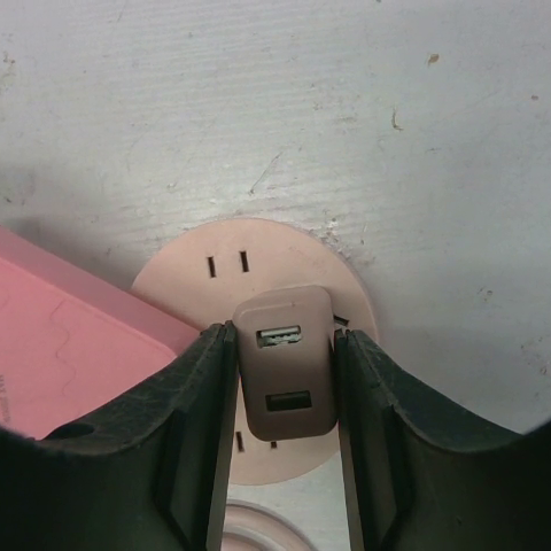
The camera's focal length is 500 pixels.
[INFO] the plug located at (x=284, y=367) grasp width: 0.025 m
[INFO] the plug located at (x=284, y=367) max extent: 0.042 m
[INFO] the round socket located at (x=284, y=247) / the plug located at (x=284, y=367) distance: 0.068 m
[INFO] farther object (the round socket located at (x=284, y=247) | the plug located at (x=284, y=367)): The round socket
